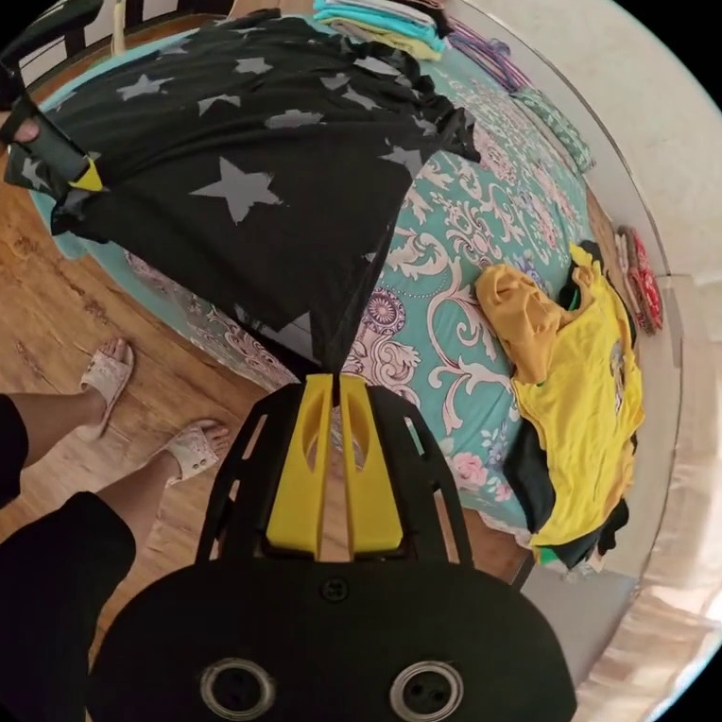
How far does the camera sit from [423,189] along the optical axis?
36.5 cm

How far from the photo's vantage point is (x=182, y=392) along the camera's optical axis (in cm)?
69.8

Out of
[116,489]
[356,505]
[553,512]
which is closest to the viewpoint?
[356,505]

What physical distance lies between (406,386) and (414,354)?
0.117ft

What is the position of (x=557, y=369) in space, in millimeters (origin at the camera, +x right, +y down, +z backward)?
(353, 8, -406)

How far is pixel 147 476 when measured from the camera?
458 mm

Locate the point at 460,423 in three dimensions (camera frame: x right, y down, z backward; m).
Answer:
(0.126, 0.076, -0.315)

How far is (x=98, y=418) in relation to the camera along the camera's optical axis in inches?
20.66

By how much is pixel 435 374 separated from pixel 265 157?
307 millimetres

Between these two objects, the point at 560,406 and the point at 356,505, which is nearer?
the point at 356,505

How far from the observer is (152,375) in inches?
25.93

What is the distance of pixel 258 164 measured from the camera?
0.725 feet

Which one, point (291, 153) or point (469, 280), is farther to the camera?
point (469, 280)

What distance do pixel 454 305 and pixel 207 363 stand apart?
72.9cm

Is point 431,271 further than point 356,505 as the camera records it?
Yes

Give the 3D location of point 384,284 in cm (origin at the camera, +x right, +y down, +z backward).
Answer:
(2.6, -8.4, -28.7)

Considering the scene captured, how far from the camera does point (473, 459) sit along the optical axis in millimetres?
327

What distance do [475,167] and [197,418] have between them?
993 mm

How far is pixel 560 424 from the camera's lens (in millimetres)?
381

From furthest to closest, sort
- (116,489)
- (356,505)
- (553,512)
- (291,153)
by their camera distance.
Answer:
(553,512) > (116,489) > (291,153) > (356,505)

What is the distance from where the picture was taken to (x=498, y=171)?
0.510m

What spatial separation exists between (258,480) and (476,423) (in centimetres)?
32.3

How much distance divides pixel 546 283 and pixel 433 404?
46.3 cm
